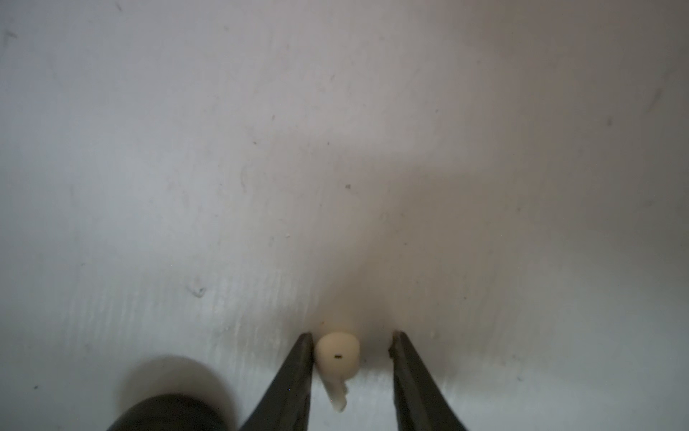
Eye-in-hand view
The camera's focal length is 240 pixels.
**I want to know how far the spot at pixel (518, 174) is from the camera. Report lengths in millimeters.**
89

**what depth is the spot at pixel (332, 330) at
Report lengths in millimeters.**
98

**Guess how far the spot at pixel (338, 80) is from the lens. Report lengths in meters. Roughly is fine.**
0.08

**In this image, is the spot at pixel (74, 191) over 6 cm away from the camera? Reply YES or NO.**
YES

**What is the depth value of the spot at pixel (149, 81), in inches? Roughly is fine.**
3

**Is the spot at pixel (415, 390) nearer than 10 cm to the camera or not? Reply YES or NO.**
YES

